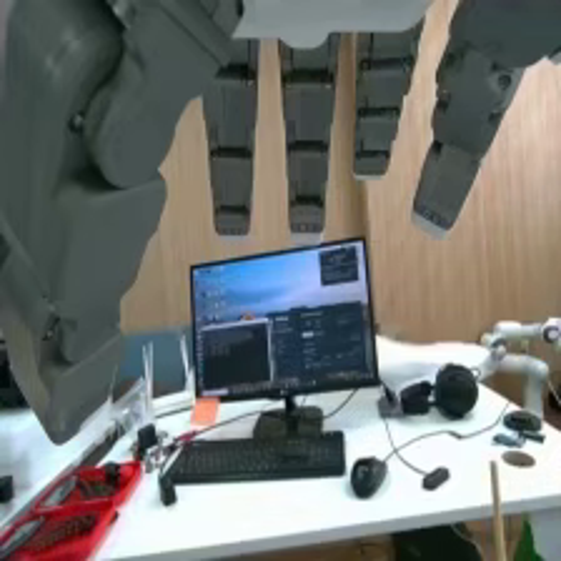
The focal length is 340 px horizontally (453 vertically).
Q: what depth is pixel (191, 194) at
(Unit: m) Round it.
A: 2.69 metres, roughly.
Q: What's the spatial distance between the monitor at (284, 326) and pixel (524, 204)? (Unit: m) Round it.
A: 2.34 metres
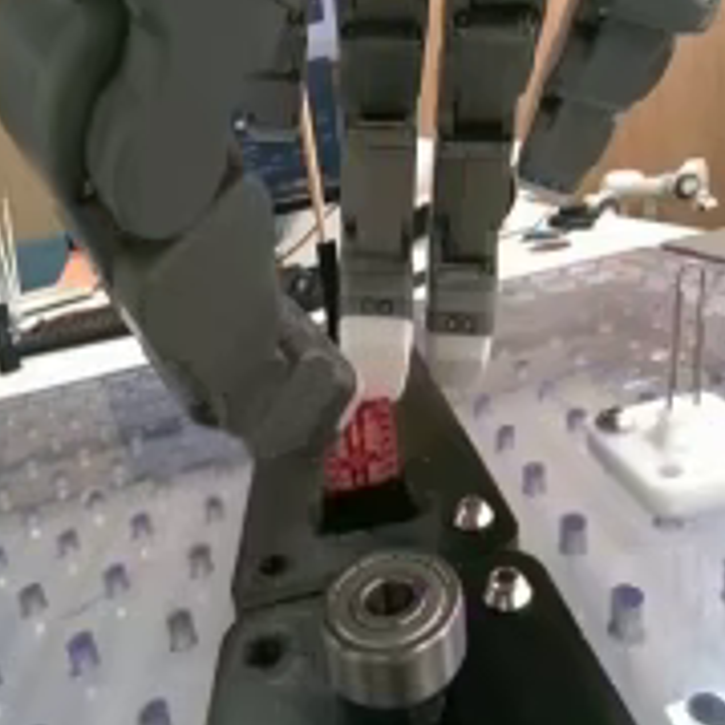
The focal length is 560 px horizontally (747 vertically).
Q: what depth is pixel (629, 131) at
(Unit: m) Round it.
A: 2.54 metres, roughly.
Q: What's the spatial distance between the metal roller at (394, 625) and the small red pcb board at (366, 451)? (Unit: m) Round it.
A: 0.06 metres
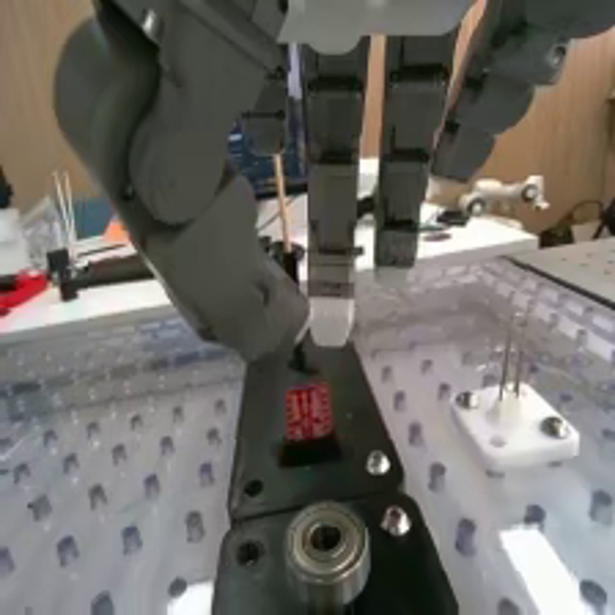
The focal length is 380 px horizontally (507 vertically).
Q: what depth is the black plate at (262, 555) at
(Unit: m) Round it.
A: 0.12 metres, roughly.
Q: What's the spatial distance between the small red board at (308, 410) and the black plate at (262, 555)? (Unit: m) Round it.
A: 0.05 metres
